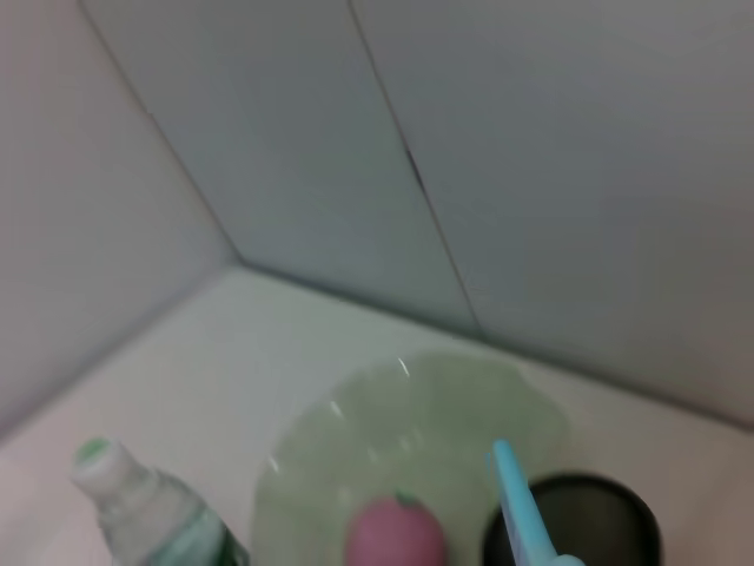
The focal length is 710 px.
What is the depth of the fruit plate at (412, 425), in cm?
50.2
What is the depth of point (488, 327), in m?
0.62
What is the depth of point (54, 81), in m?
0.75
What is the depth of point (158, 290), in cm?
88.6
